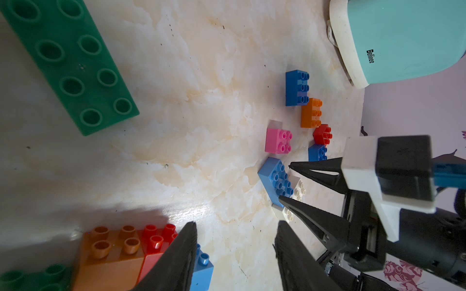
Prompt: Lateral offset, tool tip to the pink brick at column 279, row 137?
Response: 5.9 centimetres to the right

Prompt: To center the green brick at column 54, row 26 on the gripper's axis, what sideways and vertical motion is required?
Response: 8.5 centimetres to the left / 9.8 centimetres up

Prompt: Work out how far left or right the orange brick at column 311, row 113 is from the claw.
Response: 13.1 centimetres to the right

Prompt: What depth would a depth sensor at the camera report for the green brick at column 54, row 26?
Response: 7.7 centimetres

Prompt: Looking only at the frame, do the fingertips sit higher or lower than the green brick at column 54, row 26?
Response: lower

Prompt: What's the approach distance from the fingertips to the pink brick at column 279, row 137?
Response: 13.1 centimetres

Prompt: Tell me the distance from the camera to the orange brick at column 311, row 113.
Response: 27.8 centimetres

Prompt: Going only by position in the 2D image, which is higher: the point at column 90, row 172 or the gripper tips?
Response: the point at column 90, row 172

